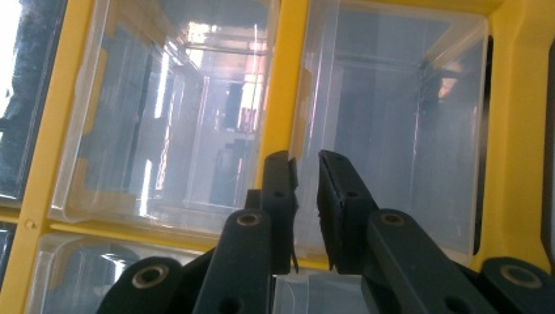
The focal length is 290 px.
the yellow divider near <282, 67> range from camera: 0.100m.
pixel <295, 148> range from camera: 0.100m.
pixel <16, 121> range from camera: 0.127m.
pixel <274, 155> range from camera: 0.095m.
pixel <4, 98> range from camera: 0.128m.
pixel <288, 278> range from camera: 0.094m.
